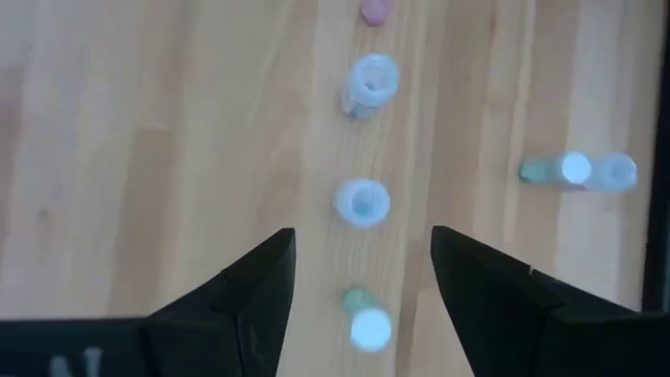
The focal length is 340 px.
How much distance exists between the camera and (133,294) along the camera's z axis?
0.995ft

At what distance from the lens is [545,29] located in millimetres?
350

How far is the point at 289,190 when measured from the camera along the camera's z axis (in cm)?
27.5

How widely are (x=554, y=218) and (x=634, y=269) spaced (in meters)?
0.10

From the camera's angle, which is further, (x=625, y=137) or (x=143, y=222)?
(x=625, y=137)

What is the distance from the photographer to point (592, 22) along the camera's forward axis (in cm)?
35.5

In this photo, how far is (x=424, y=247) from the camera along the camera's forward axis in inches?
13.00

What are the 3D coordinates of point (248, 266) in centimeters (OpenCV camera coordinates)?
(-2.0, 1.8, 7.6)

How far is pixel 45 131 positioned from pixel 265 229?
0.22 m

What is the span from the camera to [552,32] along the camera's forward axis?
1.149ft

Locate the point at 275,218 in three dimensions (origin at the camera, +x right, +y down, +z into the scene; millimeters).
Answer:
(-48, 26, 273)

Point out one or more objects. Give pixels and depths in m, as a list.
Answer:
- bottle [579, 171]: 0.282 m

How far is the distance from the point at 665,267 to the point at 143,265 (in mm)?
508

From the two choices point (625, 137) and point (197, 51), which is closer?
point (197, 51)

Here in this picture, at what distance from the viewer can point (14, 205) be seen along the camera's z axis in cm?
29.7

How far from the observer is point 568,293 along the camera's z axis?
0.213ft

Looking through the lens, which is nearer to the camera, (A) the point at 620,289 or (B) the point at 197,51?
(B) the point at 197,51

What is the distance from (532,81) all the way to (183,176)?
1.148 feet
